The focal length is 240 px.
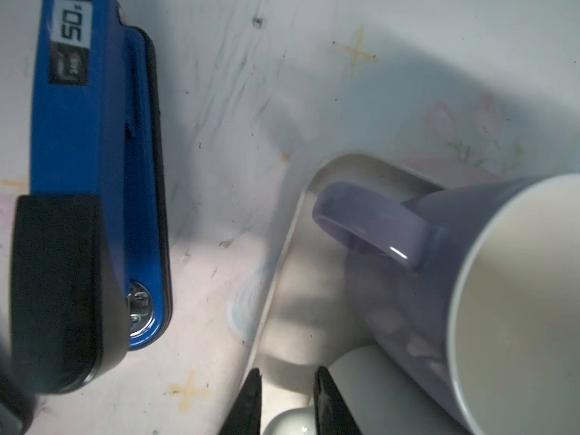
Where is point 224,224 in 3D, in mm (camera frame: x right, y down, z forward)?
(-39, 5, 145)

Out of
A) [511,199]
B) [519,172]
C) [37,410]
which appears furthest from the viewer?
[519,172]

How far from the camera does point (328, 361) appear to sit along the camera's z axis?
150mm

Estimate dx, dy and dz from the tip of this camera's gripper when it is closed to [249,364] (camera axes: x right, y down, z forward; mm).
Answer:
(-22, 25, 52)

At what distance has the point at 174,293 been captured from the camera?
13.9cm

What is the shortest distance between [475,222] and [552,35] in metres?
0.213

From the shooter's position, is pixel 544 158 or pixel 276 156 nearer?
pixel 276 156

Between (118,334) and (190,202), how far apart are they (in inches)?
2.83

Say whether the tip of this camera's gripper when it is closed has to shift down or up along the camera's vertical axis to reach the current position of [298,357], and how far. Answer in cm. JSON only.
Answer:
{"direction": "down", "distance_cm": 2.4}

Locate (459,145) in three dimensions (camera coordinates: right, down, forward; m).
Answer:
(0.116, -0.045, 0.173)

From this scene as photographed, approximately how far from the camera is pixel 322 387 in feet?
0.252

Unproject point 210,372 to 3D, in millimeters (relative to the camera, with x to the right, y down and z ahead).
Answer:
(-48, 88, 141)

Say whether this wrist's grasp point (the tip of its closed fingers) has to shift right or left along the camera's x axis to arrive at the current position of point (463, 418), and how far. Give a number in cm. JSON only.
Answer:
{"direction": "right", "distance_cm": 5.1}

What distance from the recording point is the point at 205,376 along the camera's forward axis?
14.1cm

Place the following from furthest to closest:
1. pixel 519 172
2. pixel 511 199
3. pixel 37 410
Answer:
pixel 519 172, pixel 37 410, pixel 511 199

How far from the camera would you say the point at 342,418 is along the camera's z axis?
64mm

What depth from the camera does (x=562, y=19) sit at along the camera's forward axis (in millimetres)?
188

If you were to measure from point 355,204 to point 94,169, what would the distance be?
9.5cm

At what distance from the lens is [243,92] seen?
0.488 feet

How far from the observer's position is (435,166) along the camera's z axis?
6.66 inches

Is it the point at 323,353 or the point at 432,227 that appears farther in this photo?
the point at 323,353

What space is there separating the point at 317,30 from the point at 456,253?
148mm

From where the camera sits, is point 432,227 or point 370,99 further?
point 370,99

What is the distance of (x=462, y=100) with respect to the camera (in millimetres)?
174

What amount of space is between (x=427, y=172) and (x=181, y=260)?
0.545 feet

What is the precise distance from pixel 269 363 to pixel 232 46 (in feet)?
0.580

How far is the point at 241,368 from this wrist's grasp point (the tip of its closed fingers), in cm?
6.7
